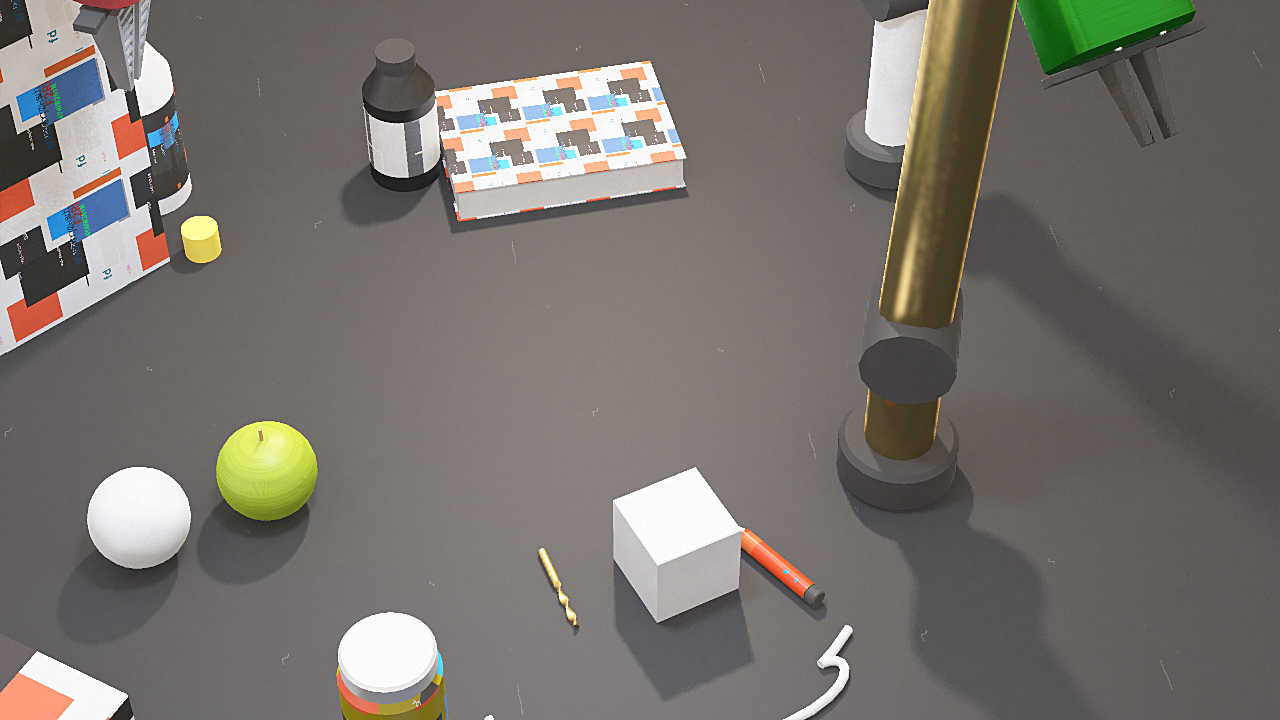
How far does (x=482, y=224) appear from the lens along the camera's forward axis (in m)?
1.749

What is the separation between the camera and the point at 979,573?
1513mm

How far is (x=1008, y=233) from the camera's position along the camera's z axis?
1.743 m

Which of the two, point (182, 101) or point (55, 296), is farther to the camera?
point (182, 101)

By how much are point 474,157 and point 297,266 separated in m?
0.161

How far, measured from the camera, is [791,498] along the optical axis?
5.111 feet

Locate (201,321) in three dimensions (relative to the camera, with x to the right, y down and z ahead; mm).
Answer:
(-323, -28, 1676)

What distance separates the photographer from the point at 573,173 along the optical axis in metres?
1.745

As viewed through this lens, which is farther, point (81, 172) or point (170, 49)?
point (170, 49)

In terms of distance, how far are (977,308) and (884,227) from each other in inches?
4.25

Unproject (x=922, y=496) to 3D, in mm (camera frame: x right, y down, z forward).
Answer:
(191, 92, 1540)

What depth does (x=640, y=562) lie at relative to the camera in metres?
1.470

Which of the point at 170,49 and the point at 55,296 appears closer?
the point at 55,296

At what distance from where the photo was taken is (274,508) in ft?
4.959

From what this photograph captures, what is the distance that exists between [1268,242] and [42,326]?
0.921 m

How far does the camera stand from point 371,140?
5.747 feet

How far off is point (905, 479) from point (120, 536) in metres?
0.517
